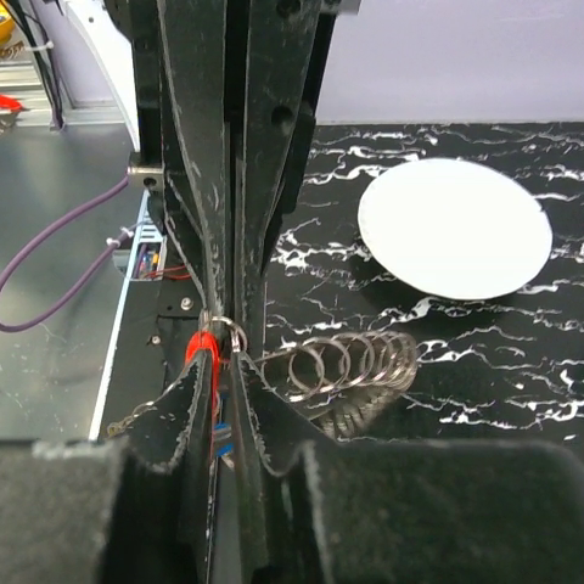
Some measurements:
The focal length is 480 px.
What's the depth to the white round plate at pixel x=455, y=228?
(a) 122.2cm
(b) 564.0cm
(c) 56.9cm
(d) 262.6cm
c

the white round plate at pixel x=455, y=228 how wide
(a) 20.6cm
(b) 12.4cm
a

